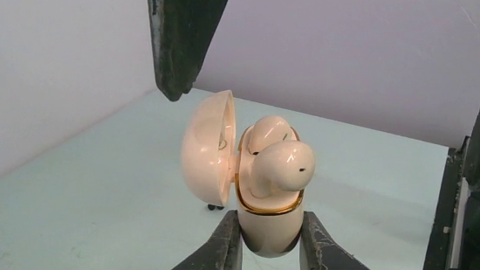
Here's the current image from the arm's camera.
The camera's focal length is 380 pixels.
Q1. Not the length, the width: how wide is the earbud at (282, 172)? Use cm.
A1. 1.9 centimeters

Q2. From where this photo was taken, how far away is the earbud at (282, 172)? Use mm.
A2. 102 millimeters

